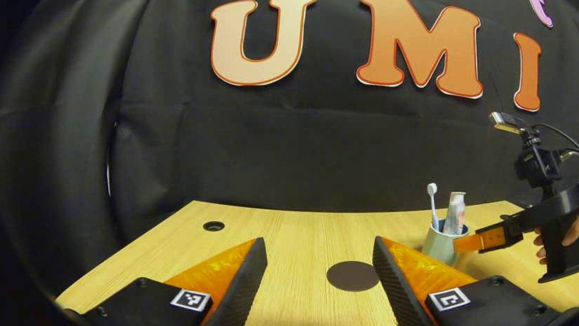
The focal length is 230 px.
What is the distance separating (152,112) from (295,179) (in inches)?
18.76

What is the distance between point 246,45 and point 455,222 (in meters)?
0.67

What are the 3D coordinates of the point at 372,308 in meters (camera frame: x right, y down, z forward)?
(0.120, 0.267, 0.268)

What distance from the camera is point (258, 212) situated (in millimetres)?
643

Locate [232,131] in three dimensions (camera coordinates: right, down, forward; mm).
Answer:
(-157, -95, 596)

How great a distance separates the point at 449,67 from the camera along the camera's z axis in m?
0.44

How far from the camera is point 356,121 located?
54.5 cm

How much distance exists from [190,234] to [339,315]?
390mm

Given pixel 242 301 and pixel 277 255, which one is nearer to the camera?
pixel 242 301

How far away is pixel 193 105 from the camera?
587 mm

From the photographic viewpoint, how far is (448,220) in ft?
1.05

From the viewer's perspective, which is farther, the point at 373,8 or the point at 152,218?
the point at 152,218

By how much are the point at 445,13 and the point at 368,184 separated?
63.4cm

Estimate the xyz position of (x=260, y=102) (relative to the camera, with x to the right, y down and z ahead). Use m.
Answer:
(-0.078, -0.177, 0.560)

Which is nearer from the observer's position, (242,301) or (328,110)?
(242,301)

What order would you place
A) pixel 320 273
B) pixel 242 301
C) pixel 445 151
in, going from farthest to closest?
pixel 445 151, pixel 320 273, pixel 242 301

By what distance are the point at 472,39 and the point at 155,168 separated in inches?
41.87

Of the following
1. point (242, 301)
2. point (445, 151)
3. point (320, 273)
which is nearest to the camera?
point (242, 301)

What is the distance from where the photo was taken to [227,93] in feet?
1.85

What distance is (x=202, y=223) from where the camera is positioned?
0.55 metres

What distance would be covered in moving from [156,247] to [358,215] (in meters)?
0.56

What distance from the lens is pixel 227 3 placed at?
0.48 metres

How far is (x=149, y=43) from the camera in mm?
480
